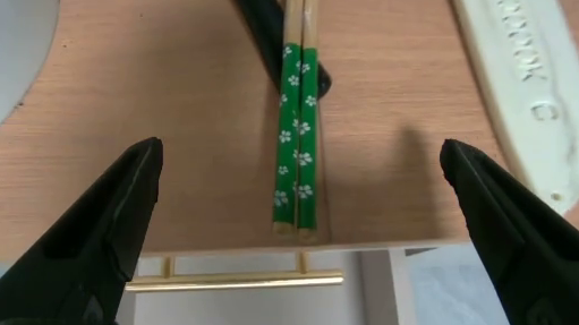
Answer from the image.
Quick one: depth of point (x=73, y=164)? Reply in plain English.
Around 0.157 meters.

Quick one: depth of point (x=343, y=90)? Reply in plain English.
Around 0.180 meters.

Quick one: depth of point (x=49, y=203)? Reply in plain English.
Around 0.151 meters.

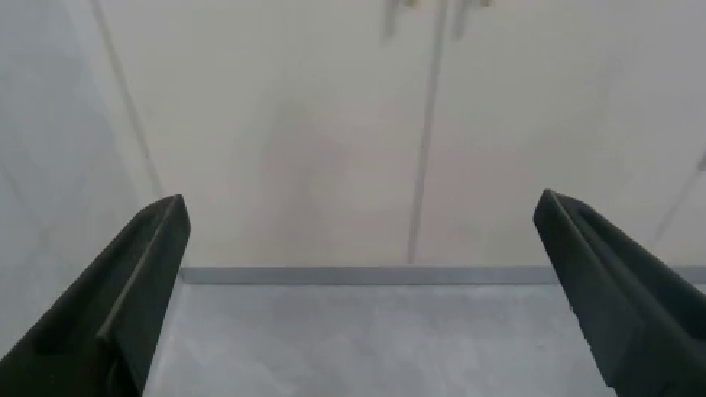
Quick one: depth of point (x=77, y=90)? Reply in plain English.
Around 0.542 meters.

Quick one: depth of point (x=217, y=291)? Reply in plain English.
Around 0.881 meters.

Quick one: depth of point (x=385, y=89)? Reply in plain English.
Around 0.609 meters.

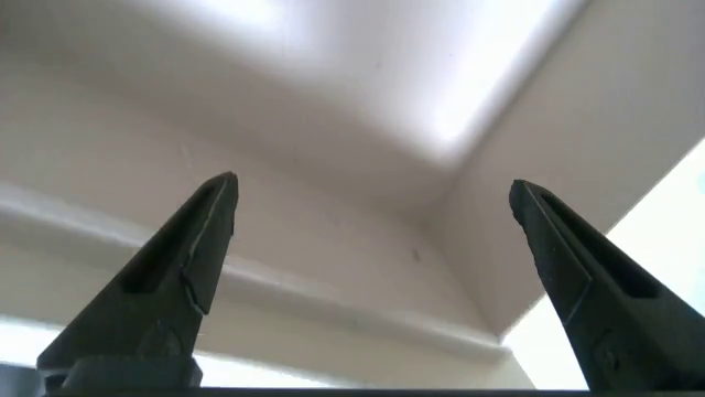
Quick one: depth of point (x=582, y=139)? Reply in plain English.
Around 0.229 meters.

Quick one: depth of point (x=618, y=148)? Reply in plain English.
Around 0.207 meters.

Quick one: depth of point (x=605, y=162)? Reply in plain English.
Around 0.212 meters.

